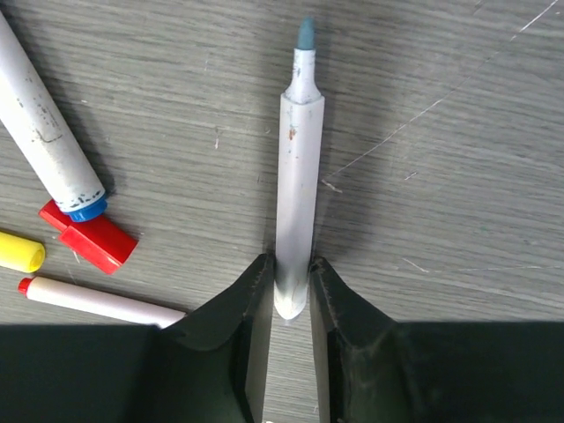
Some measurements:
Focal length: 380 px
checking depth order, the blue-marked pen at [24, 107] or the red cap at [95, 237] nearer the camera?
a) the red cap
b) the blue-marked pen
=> b)
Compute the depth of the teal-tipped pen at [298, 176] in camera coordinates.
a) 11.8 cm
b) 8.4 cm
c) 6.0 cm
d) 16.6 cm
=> a)
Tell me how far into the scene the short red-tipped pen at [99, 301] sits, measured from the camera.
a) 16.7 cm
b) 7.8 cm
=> a)
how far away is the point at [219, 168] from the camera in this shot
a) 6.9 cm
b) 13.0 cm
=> b)
